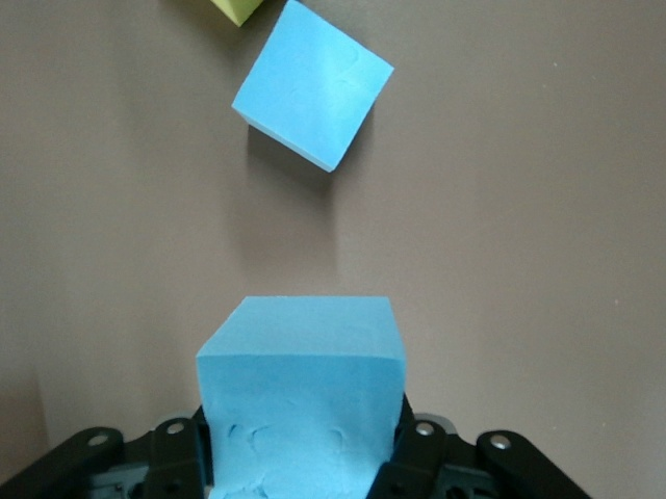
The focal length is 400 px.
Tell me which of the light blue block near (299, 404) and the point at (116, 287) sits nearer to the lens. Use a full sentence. Comparing the light blue block near (299, 404) and the point at (116, 287), the smaller distance from the camera belongs to the light blue block near (299, 404).
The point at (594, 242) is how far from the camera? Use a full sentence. The point at (594, 242) lies at roughly 11.3 inches from the camera.
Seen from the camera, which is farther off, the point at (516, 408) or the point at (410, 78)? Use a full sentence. Of the point at (516, 408) and the point at (410, 78), the camera is farther from the point at (516, 408).
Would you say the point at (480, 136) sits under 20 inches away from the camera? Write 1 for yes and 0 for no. 1
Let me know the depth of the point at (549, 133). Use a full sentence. The point at (549, 133) lies at roughly 10.7 inches from the camera.
